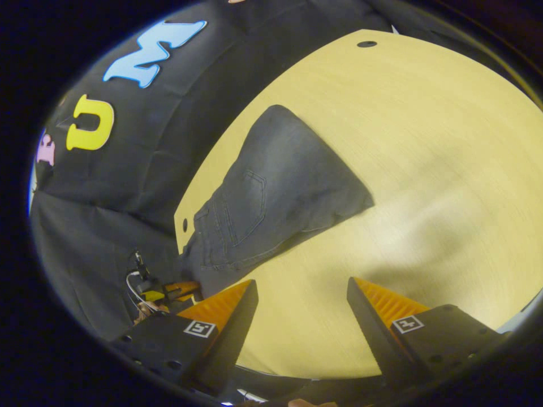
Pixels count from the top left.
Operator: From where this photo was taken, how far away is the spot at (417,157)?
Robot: Looks like 15.5 centimeters.
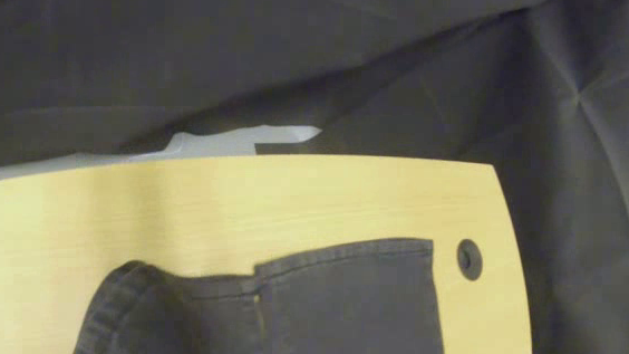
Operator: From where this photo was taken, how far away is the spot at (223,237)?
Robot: Looks like 30.1 centimeters.
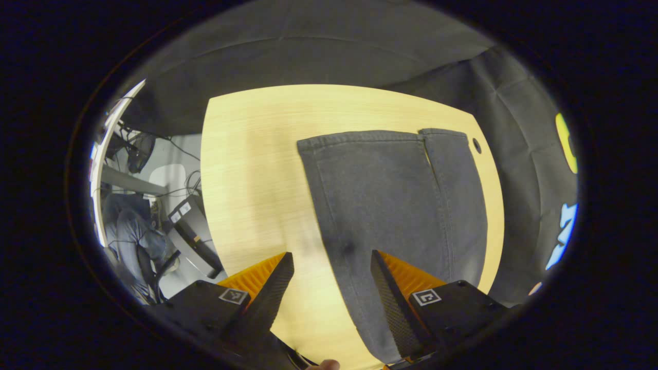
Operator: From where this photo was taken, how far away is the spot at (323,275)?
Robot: Looks like 18.8 centimeters.
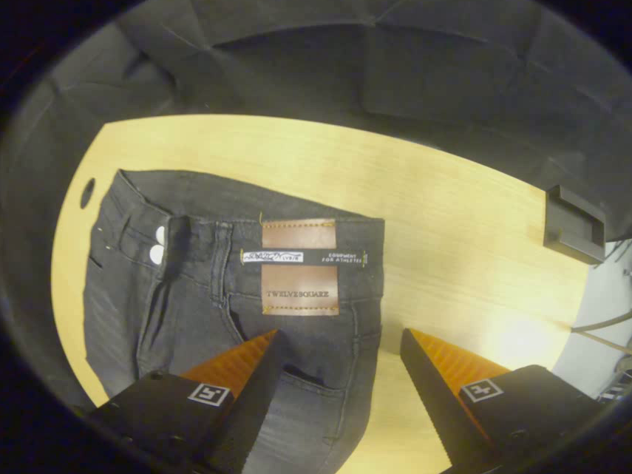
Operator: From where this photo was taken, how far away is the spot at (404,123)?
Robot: Looks like 68.2 centimeters.
